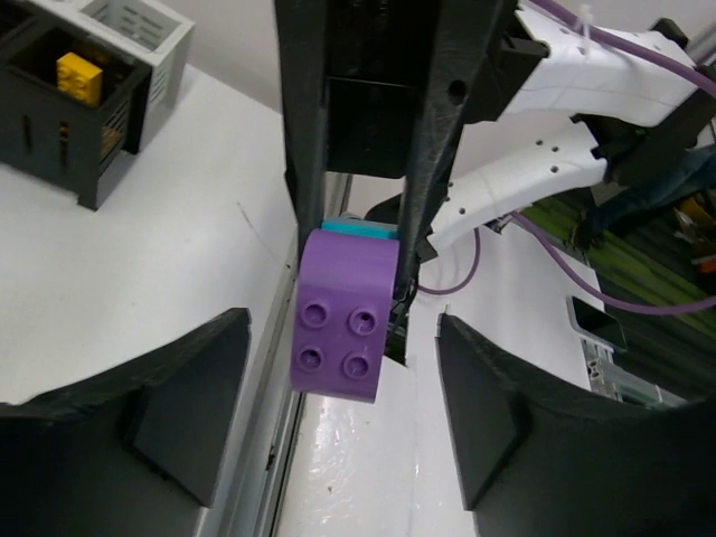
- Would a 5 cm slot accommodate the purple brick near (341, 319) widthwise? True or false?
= True
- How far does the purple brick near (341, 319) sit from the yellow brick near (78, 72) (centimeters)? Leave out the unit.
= 42.9
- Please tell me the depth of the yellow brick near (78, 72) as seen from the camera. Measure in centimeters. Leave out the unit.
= 41.6
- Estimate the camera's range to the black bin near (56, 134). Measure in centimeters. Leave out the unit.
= 39.5
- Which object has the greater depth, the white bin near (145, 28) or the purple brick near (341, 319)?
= white bin
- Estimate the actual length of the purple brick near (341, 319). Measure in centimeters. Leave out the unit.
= 7.2
